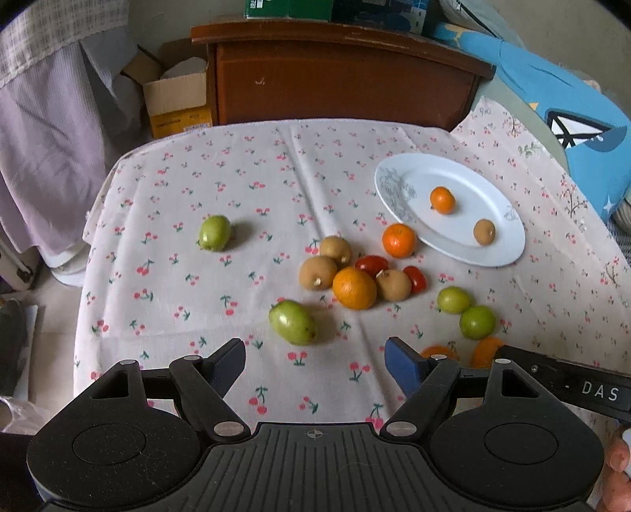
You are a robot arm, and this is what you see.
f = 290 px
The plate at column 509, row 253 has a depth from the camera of 27.7 cm.
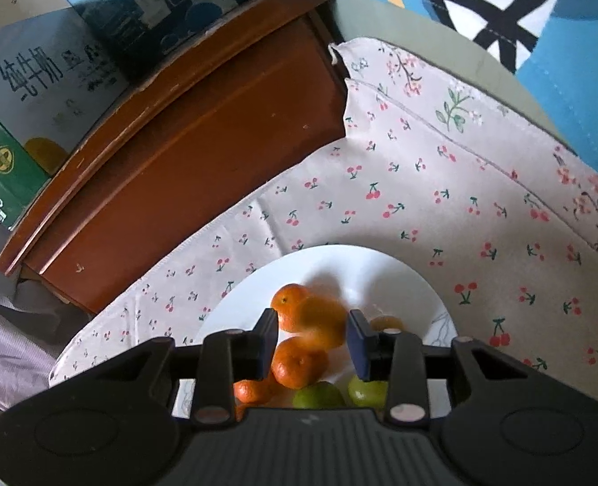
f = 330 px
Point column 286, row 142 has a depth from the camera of 32.6 cm.
